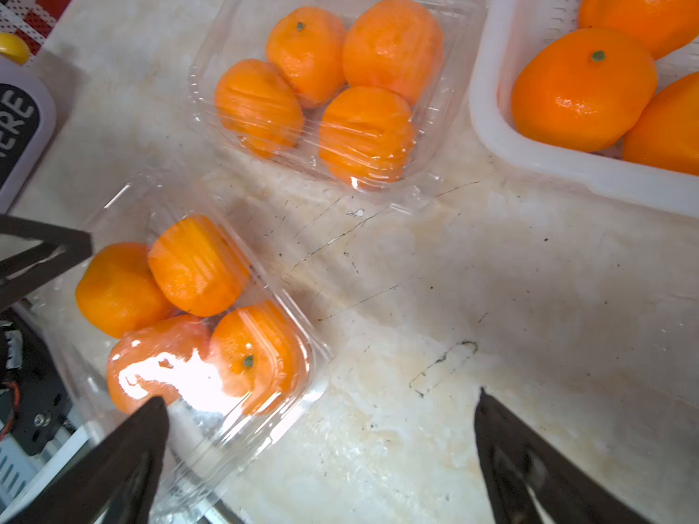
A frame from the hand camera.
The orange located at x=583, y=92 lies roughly 24 centimeters from the fingertips.
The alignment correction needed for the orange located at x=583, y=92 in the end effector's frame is 17 centimeters to the right and 8 centimeters up.
